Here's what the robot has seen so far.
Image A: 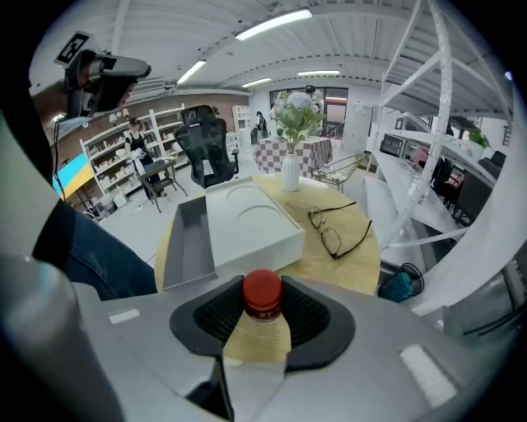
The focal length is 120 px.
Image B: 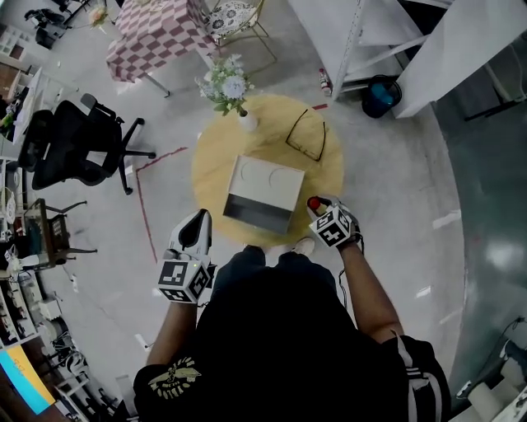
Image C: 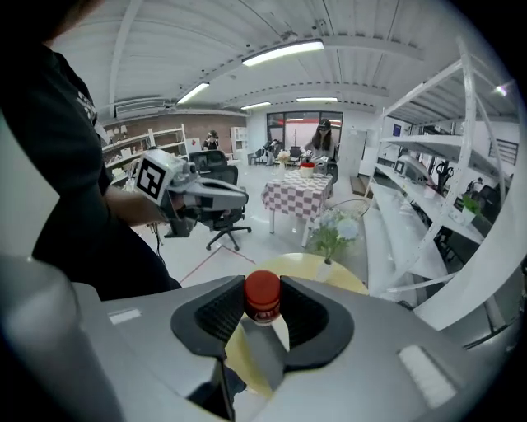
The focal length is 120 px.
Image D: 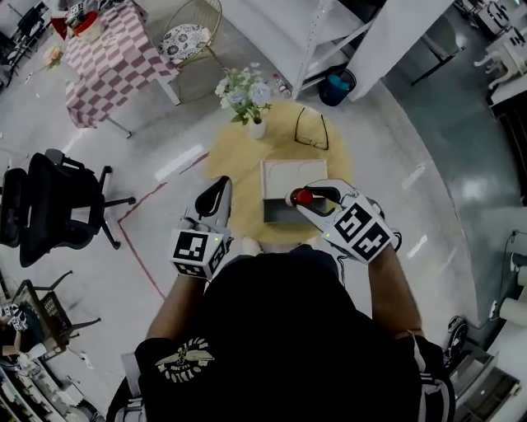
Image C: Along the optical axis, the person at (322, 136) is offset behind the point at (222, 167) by 0.516 m.
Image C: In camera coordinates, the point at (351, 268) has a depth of 1.241 m.
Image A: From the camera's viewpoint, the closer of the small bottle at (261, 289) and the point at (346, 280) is the small bottle at (261, 289).
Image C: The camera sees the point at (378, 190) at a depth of 1.592 m.
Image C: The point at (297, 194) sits 1.254 m from the camera.
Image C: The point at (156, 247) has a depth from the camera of 1.600 m.
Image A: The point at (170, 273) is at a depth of 0.175 m.
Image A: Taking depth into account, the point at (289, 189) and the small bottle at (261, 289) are 0.374 m apart.
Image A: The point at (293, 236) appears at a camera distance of 0.187 m.
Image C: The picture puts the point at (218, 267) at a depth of 1.343 m.
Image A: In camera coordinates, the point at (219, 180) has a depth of 1.305 m.
